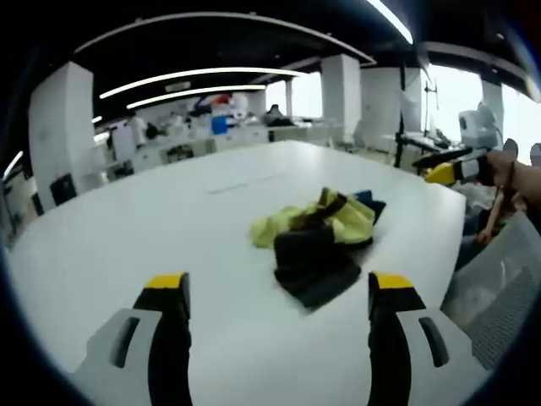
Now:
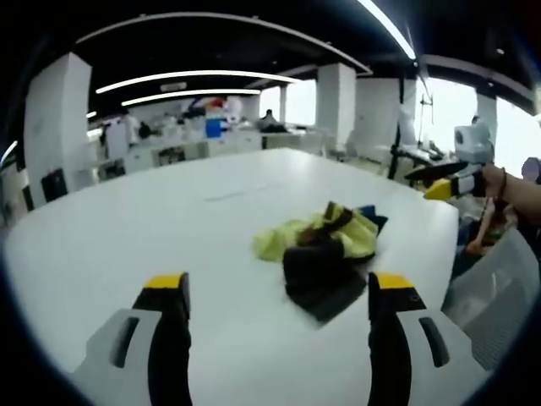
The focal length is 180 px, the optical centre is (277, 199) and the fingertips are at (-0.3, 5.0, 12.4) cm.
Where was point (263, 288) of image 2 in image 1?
[257, 275]
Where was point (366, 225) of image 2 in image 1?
[361, 211]
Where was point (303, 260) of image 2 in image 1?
[295, 245]
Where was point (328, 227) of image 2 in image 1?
[321, 213]
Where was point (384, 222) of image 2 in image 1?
[382, 208]
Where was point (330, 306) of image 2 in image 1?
[321, 291]
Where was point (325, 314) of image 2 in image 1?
[315, 299]
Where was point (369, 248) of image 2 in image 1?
[365, 234]
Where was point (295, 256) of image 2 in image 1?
[286, 241]
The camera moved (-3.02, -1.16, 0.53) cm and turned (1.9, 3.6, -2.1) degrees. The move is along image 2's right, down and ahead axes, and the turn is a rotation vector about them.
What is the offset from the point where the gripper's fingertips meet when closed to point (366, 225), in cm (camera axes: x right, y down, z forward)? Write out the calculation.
In image 1: (361, 211)
Lens distortion: too large to triangulate
Estimated depth: about 27.6 cm
Right of the camera: about 15.1 cm
Down from the camera: about 4.4 cm
Offset = (right, down, depth) - fingertips = (15.1, 4.4, 27.6) - (-0.3, 5.0, 12.4) = (15.4, -0.6, 15.2) cm
Between the fingers? no
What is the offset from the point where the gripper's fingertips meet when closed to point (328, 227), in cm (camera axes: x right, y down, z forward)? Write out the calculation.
In image 1: (321, 213)
Lens distortion: too large to triangulate
Estimated depth: about 28.8 cm
Right of the camera: about 8.5 cm
Down from the camera: about 4.7 cm
Offset = (right, down, depth) - fingertips = (8.5, 4.7, 28.8) - (-0.3, 5.0, 12.4) = (8.8, -0.3, 16.4) cm
Between the fingers? no
